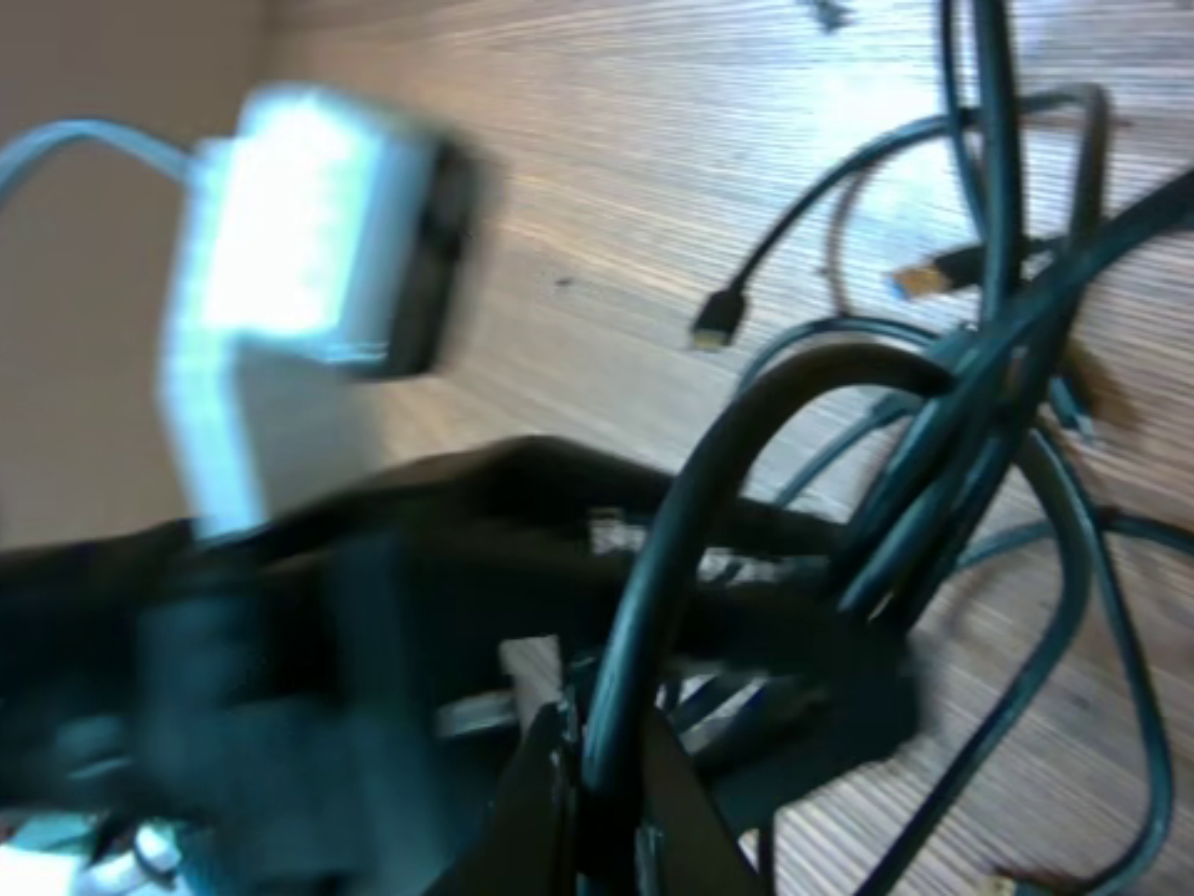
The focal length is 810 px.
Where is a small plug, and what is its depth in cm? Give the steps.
Location: (717, 324)
Edges: (704, 348), (735, 286)
Apparent size = sqrt((735 - 704)^2 + (348 - 286)^2) = 69 px
Real size ≈ 2.9 cm
Depth = focal length * real size / apparent size = 810 * 2.9 / 69 = 34.0 cm
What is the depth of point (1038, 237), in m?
0.243
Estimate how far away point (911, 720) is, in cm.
11.7
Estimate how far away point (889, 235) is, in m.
0.279
